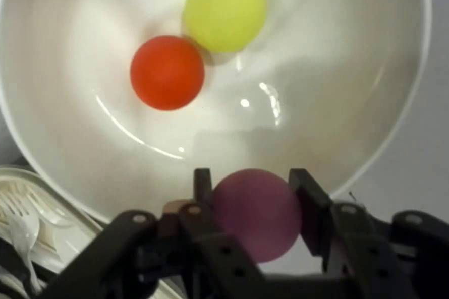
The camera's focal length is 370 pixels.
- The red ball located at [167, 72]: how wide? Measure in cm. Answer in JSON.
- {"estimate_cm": 4.0}
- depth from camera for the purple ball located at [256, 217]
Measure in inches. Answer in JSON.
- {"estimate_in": 5.5}
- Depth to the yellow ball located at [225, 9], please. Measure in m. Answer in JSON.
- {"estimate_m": 0.171}
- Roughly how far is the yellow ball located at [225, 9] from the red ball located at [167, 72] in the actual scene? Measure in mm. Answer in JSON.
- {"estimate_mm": 41}
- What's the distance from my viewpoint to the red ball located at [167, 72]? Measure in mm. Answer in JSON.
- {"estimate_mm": 186}
